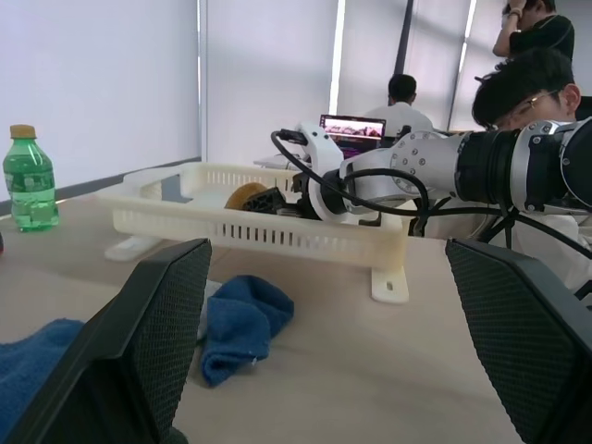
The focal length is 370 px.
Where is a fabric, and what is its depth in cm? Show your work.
Pixel: (250, 310)
Endpoints: (207, 313), (268, 352)
Size in pixels = √((268 − 207)² + (352 − 313)²) = 72 px
Actual size ≈ 6.2 cm
Depth = focal length × actual size ÷ size in pixels = 370 × 6.2 ÷ 72 = 31.9 cm
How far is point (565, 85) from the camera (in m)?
0.77
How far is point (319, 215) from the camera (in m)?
0.37
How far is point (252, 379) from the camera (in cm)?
29.1
